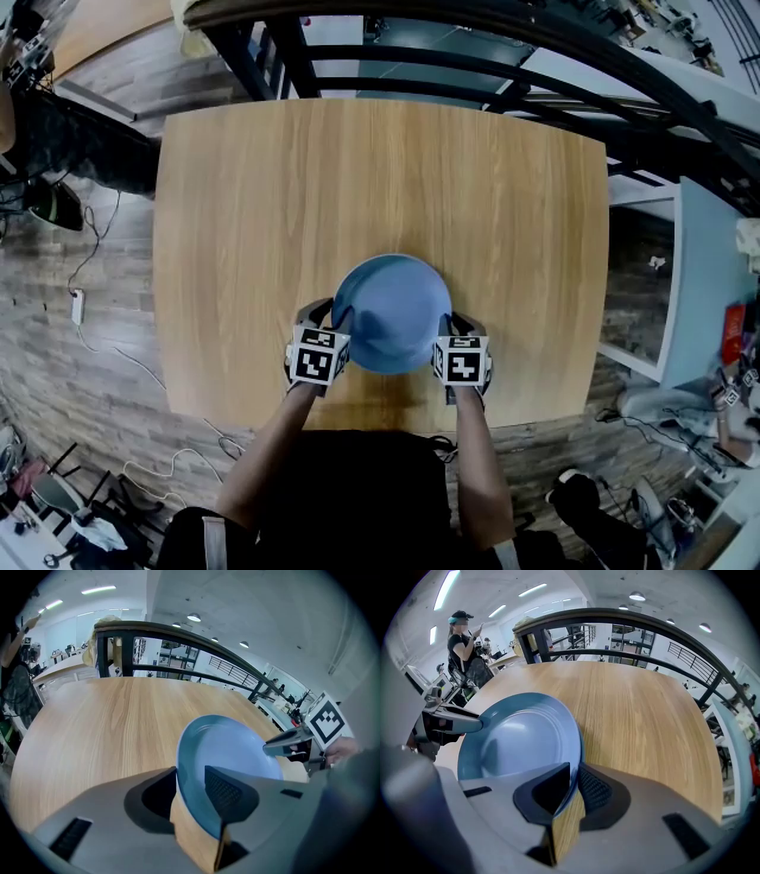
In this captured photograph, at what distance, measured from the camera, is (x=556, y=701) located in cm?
15.1

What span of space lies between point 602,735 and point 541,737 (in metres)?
0.117

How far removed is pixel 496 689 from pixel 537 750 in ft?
1.376

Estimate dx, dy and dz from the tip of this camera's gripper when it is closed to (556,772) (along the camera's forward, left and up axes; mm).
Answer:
(-29, 9, 2)

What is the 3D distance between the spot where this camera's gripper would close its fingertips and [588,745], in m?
0.066

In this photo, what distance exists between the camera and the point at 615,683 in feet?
0.872

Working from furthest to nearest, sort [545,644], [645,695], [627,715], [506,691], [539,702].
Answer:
[545,644], [506,691], [645,695], [627,715], [539,702]

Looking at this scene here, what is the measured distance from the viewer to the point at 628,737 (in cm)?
16.1

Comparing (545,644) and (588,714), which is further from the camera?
(545,644)

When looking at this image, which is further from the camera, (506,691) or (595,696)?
(506,691)

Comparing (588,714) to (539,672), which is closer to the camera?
(588,714)

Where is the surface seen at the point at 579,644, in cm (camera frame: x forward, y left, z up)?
(202.9, -16.4, 202.8)

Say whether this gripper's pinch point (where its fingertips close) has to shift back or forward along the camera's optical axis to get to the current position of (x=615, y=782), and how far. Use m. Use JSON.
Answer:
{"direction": "back", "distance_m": 0.050}

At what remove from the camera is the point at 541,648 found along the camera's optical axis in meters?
0.481

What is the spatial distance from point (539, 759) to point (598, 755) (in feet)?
0.341

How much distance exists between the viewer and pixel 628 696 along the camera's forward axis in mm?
227

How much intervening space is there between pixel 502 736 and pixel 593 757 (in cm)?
19.4

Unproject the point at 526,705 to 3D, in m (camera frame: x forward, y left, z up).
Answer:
(0.179, 0.102, 0.029)

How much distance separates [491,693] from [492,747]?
1.123 feet

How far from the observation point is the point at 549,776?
0.069m

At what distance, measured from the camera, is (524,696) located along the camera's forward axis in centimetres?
17.3

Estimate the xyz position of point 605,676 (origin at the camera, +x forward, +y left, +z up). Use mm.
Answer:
(297, -117, 158)

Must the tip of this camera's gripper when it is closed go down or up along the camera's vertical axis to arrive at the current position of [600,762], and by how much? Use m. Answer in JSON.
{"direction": "down", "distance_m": 0.023}

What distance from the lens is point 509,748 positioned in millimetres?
154

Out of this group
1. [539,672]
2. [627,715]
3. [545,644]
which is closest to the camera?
[627,715]

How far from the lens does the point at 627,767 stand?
0.131 meters

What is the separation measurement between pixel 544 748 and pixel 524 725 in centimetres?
6.7
